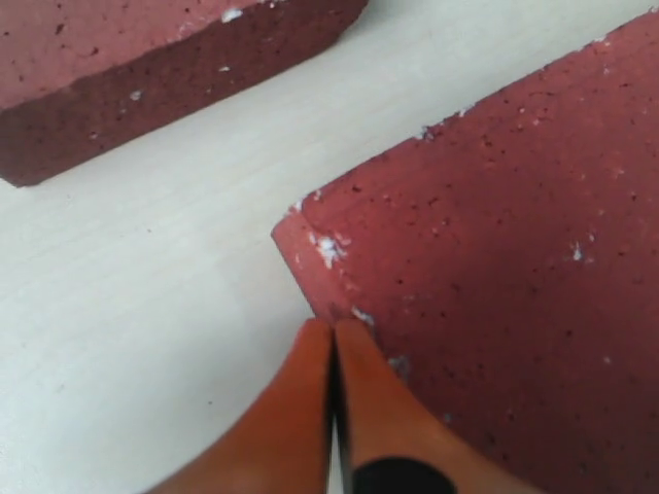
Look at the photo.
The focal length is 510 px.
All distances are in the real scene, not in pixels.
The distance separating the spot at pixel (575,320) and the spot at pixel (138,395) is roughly 4.7 inches.
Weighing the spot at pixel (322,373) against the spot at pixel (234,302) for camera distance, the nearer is the spot at pixel (322,373).
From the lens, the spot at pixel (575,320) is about 4.7 inches away.
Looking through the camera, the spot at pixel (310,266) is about 4.9 inches away.
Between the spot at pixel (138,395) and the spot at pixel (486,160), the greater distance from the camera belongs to the spot at pixel (138,395).
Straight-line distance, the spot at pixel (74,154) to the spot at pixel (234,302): 2.5 inches.
